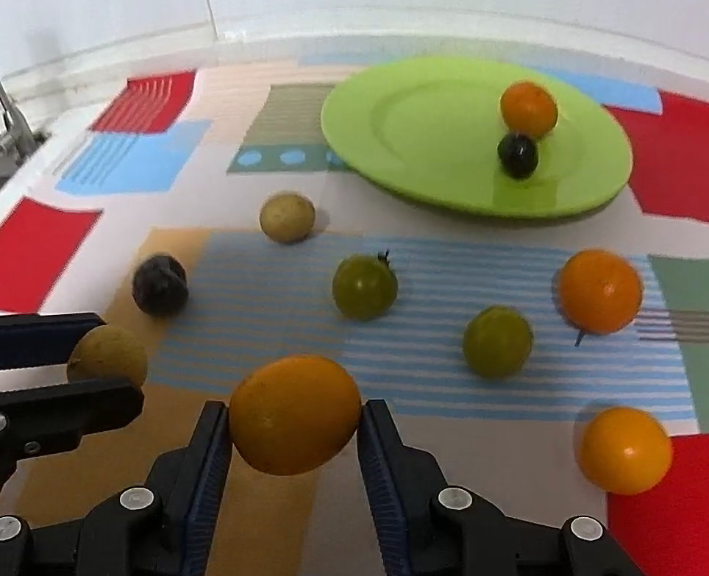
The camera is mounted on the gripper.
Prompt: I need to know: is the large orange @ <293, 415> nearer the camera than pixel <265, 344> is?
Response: Yes

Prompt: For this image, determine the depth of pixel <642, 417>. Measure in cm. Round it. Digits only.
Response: 14

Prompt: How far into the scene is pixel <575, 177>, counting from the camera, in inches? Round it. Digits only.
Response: 10

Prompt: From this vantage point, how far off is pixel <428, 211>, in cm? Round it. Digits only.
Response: 25

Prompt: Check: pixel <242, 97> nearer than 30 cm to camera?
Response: No

